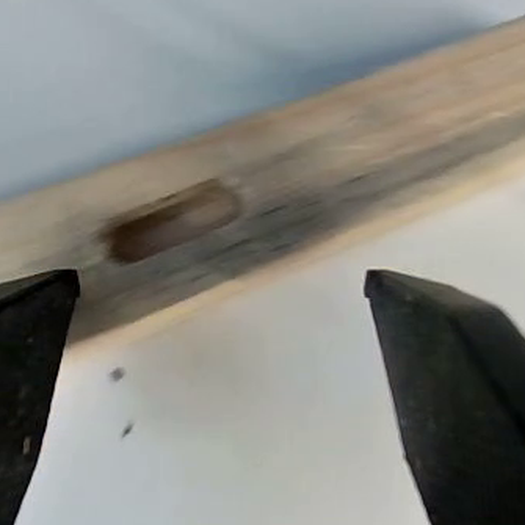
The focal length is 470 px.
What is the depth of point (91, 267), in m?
0.108
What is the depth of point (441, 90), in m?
0.127
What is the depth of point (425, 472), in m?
0.076
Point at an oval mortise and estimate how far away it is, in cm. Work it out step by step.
Pixel: (176, 220)
Edges: (110, 246), (235, 196)
Span in the image = √((235 − 110)² + (246 − 196)²) = 135 px
Real span ≈ 3.2 cm
Distance from the camera = focal length × real span ÷ span in the image = 470 × 3.2 ÷ 135 = 11.1 cm
